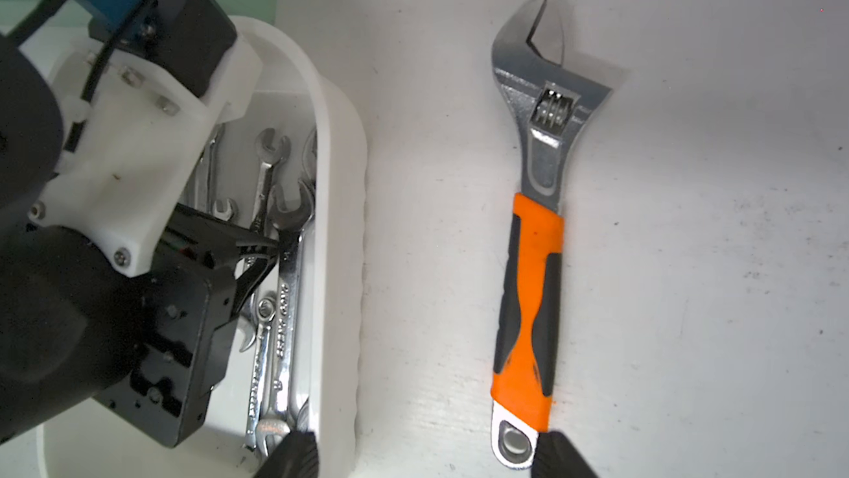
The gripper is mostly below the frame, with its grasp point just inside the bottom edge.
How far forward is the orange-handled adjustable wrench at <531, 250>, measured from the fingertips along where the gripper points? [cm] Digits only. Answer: 10.6
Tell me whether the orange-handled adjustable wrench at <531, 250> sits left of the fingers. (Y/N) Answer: N
